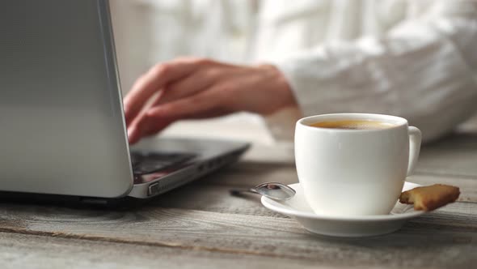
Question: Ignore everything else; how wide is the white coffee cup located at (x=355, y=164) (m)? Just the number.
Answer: 0.092

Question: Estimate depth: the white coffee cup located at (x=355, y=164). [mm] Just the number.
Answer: 640

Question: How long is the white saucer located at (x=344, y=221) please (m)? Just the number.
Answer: 0.123

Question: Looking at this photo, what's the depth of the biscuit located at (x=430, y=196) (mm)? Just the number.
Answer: 660

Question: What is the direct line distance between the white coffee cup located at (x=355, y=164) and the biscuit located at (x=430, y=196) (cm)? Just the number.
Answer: 6.9

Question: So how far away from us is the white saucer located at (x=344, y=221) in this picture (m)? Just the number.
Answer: 0.641

